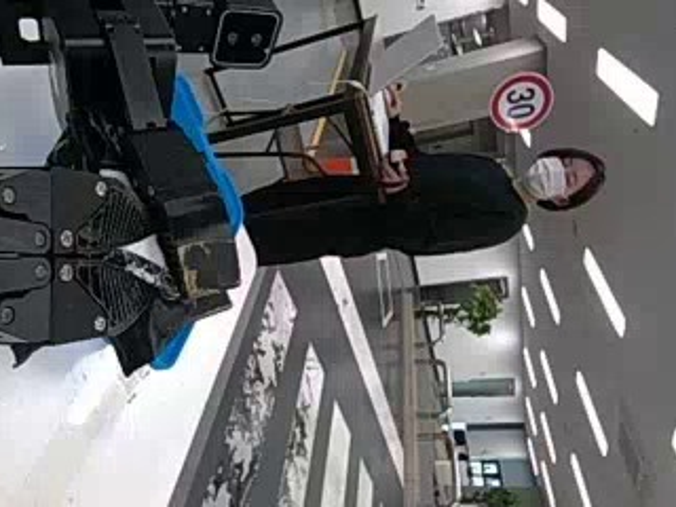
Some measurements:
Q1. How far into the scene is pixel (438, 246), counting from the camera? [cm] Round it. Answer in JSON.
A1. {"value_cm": 149}

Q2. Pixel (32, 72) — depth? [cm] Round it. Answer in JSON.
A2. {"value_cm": 45}

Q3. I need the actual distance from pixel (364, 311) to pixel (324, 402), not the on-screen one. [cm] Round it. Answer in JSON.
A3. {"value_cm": 212}

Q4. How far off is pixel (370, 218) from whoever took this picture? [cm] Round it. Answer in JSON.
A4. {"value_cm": 145}

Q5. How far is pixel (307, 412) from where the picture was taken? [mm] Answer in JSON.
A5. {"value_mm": 3243}

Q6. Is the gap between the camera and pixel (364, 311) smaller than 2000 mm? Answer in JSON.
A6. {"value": false}

